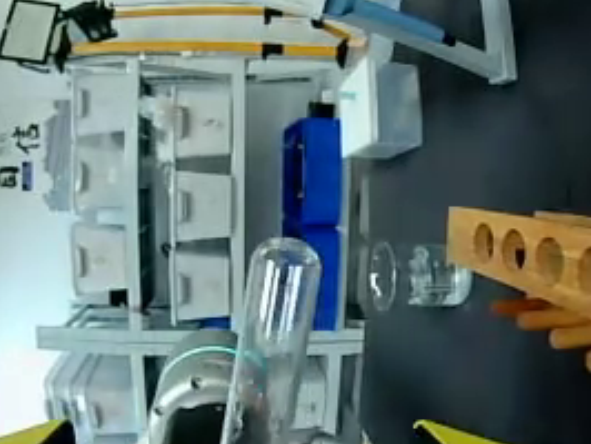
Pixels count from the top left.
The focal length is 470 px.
the white box near (203, 198) physical width: 23cm
